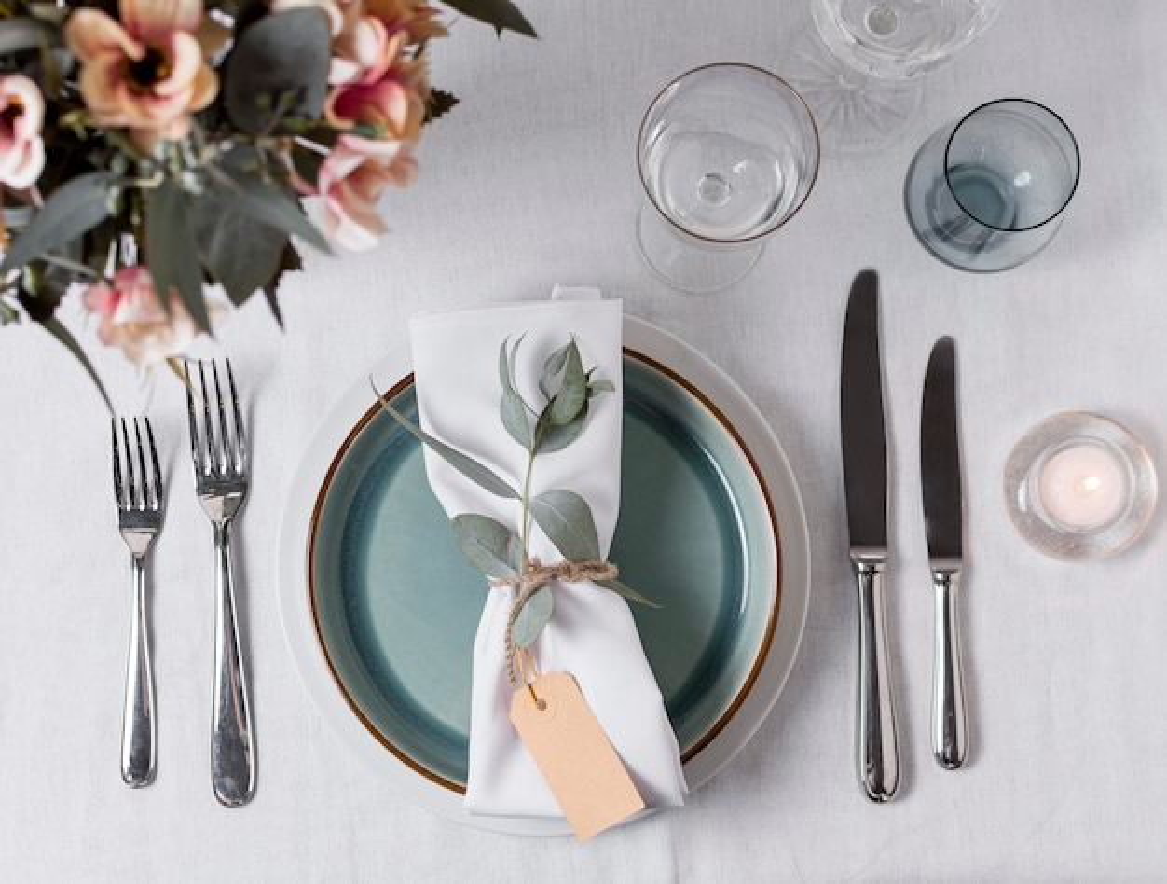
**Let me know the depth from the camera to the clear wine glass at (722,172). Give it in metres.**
0.788 metres

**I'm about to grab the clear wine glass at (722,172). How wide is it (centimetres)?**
8.1 centimetres

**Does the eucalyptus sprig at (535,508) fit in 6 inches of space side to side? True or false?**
True

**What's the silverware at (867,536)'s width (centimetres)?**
1.7 centimetres

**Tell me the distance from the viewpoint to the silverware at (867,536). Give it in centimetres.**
77.0 centimetres

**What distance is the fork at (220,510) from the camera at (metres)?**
0.771 metres

